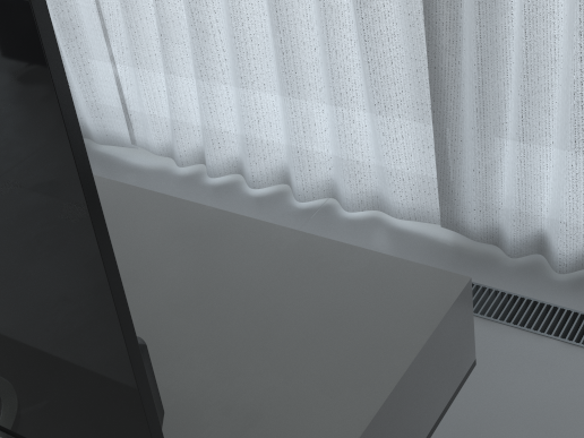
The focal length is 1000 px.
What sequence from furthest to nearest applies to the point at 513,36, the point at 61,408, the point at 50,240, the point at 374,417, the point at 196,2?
the point at 196,2 > the point at 513,36 > the point at 374,417 > the point at 61,408 > the point at 50,240

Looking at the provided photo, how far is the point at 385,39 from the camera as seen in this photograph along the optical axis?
7.92 feet

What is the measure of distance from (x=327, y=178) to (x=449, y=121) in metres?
0.51

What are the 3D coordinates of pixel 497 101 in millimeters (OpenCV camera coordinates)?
(480, -274, 2306)

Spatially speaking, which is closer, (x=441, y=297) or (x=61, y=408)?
(x=61, y=408)

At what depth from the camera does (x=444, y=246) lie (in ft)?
8.63

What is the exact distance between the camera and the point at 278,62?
2603 mm

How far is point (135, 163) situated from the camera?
3189mm

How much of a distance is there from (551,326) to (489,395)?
0.27 m

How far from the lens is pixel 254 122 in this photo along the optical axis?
9.23 ft

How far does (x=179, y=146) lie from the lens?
3.05 meters

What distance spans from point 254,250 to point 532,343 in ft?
2.56

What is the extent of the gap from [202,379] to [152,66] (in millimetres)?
1524

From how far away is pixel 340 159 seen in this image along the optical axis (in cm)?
270

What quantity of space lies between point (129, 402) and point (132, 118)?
6.61ft

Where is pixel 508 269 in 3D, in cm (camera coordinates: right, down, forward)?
(54, 13, 252)

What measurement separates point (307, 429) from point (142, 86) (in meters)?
1.70

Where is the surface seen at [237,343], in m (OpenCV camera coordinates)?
(-0.09, 0.20, 1.67)

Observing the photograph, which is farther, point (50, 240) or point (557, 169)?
point (557, 169)

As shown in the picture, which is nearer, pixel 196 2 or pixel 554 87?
pixel 554 87

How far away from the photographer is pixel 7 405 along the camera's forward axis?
1397 millimetres

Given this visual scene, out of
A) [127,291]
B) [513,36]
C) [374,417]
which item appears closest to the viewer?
[374,417]

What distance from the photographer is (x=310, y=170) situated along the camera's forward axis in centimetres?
280
